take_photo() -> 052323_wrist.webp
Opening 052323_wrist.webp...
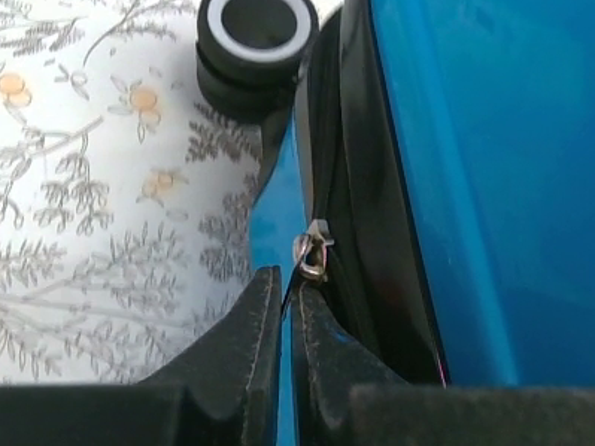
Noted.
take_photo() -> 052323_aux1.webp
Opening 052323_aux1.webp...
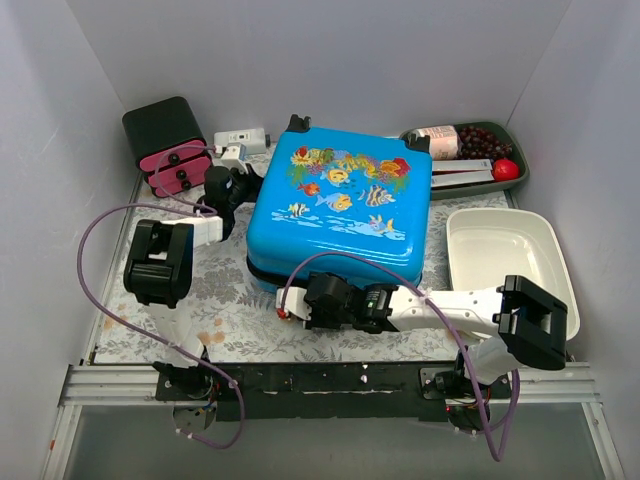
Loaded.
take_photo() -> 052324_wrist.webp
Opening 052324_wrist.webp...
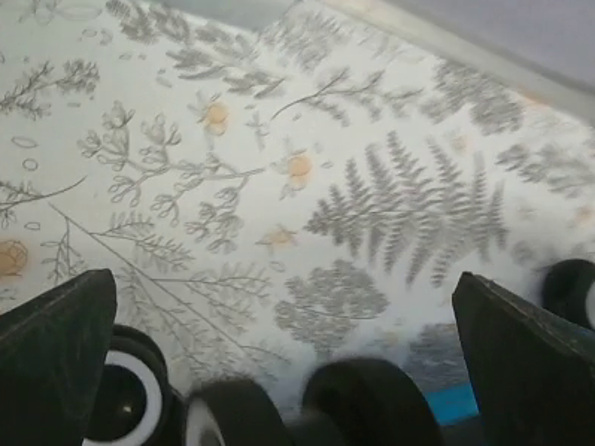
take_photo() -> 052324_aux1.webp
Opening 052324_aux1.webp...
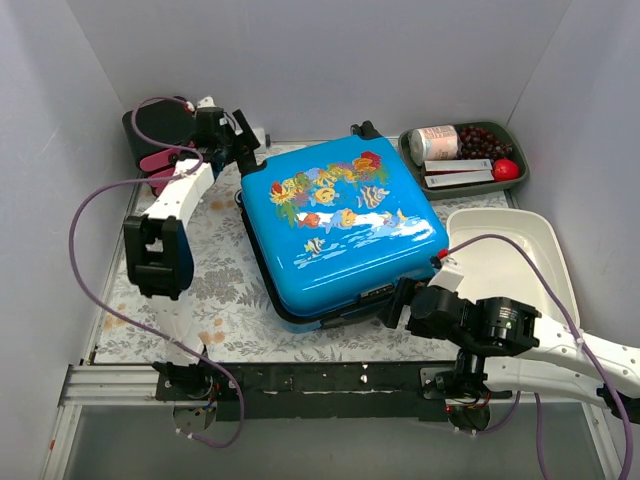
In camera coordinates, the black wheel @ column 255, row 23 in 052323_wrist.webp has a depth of 25.8 cm.
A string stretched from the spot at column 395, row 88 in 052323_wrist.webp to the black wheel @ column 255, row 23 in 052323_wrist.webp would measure 13.7 cm.
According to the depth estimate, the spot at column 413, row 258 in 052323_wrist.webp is 12.9 cm from the camera.
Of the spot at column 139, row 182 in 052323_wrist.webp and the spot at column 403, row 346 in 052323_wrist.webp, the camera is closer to the spot at column 403, row 346 in 052323_wrist.webp.
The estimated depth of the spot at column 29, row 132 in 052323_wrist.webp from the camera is 25.0 cm.
